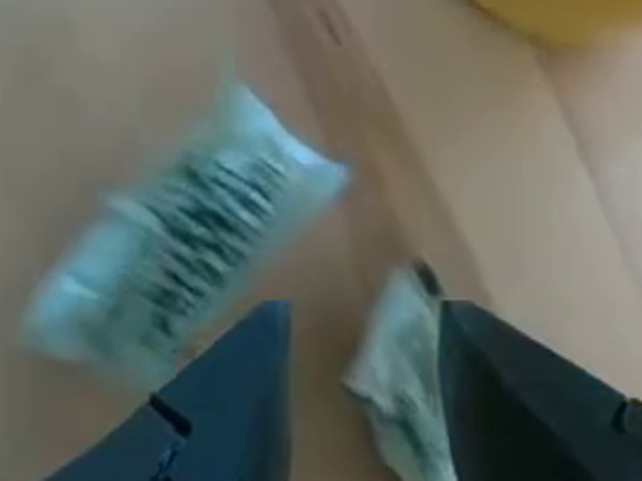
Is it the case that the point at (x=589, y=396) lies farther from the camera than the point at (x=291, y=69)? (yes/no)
no
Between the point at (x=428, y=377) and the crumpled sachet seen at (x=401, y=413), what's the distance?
8 millimeters
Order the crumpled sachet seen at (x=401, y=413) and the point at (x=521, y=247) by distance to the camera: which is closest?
the crumpled sachet seen at (x=401, y=413)
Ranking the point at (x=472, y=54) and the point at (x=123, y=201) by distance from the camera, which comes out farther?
the point at (x=472, y=54)
